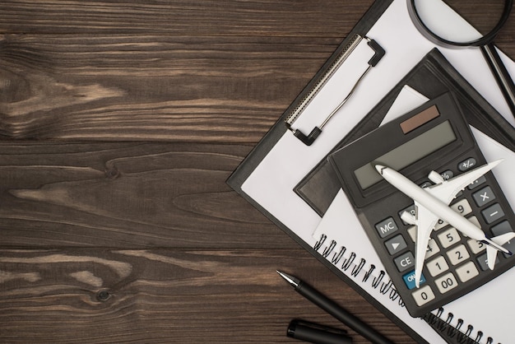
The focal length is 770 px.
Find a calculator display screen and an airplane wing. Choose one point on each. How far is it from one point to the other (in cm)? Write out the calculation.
Calculator display screen: pixel (406, 153), depth ≈ 69.0 cm
Airplane wing: pixel (422, 237), depth ≈ 68.5 cm
Gap in the image plane ≈ 7.5 cm
Depth gap = 69.0 - 68.5 = 0.5 cm
Distance = √(gap in the image plane² + depth gap²) = √(7.5² + 0.5²) = 7.5 cm
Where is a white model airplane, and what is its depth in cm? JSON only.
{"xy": [441, 209], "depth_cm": 67.5}
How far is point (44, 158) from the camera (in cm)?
73.7
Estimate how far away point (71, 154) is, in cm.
73.7
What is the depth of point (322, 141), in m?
0.723
